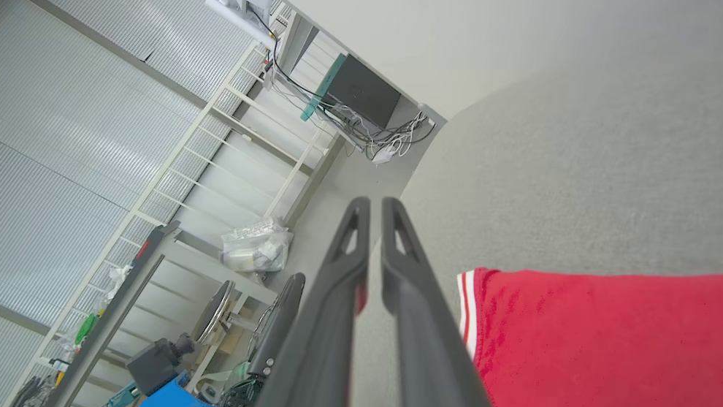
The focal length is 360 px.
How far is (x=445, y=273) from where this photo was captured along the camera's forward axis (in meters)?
0.40

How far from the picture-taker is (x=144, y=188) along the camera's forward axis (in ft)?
10.23

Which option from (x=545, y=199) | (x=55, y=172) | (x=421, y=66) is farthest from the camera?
(x=55, y=172)

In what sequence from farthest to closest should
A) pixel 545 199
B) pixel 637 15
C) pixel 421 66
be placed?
pixel 421 66
pixel 637 15
pixel 545 199

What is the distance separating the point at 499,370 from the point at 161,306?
3.42 metres

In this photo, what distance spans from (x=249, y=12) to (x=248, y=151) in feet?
5.78

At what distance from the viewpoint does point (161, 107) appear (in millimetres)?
3084

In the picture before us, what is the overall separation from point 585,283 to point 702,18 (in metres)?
0.27

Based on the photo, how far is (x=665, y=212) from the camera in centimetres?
22.3

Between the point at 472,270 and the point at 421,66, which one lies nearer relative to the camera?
the point at 472,270

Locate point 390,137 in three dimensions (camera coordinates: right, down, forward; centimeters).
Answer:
(18.3, -42.7, 228.1)

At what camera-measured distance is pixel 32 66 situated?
2.73m

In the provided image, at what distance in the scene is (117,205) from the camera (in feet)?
10.05

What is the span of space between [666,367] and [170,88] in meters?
3.58

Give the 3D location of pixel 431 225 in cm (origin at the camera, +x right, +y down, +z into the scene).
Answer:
(9.4, 2.9, 48.2)

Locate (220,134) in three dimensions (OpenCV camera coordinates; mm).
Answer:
(-1263, -617, 3245)

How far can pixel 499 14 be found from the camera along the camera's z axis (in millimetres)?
754

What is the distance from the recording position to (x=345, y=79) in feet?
7.19

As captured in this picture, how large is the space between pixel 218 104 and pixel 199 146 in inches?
16.12

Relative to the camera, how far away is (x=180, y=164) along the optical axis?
3.17 m

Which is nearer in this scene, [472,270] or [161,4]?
[472,270]

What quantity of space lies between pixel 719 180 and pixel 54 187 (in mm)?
3794

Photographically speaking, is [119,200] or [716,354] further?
[119,200]
